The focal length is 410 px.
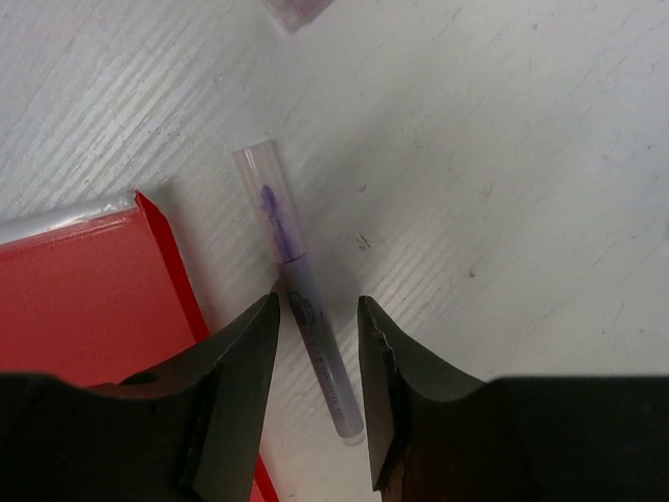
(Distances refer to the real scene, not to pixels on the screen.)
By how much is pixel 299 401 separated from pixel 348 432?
0.025m

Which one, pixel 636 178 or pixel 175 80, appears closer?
pixel 175 80

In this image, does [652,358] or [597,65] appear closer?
[597,65]

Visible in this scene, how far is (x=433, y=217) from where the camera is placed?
14.8cm

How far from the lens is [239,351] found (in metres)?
0.093

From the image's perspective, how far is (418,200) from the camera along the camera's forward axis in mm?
146

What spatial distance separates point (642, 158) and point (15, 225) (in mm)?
221

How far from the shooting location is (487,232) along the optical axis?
0.153 meters

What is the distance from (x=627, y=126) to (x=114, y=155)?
0.179m

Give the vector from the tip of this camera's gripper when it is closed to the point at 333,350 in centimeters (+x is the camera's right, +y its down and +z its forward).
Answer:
(0.6, 1.9, 0.6)

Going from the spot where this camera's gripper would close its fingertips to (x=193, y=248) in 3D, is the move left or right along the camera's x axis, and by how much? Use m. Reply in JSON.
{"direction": "left", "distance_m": 0.042}

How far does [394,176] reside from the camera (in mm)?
142

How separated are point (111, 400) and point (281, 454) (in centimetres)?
14.2

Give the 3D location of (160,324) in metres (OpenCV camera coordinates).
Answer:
(-0.055, 0.021, 0.130)

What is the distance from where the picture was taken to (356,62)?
130 millimetres

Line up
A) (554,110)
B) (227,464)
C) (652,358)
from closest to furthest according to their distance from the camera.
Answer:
(227,464) < (554,110) < (652,358)

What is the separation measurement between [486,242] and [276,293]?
80mm

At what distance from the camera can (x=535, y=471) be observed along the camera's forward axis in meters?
0.030

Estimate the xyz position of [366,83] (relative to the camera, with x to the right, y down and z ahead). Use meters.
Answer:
(0.010, -0.057, 0.132)

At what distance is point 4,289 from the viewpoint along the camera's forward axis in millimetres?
120

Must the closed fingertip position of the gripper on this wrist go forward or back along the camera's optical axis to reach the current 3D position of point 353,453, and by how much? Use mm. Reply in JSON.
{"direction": "forward", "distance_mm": 23}

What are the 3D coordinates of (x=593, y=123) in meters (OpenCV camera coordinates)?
(0.093, -0.048, 0.146)

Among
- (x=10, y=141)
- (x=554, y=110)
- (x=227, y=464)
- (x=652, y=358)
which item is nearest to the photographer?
(x=227, y=464)

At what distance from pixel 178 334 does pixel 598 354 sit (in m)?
0.171

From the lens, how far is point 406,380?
73 mm

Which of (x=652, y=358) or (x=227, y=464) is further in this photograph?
(x=652, y=358)

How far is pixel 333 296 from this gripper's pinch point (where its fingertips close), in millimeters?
6
